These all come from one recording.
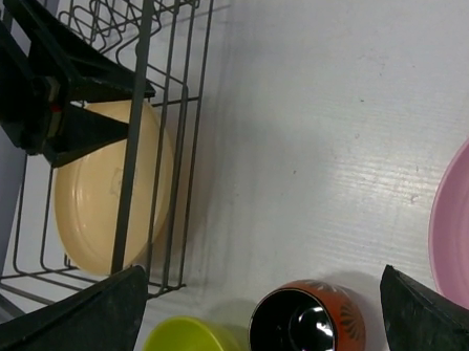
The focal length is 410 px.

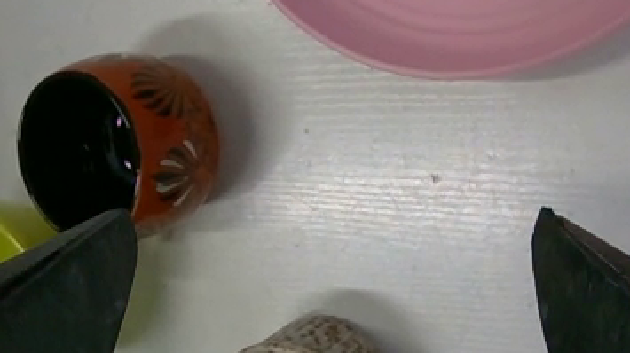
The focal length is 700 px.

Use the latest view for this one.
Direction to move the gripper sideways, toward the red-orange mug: left.
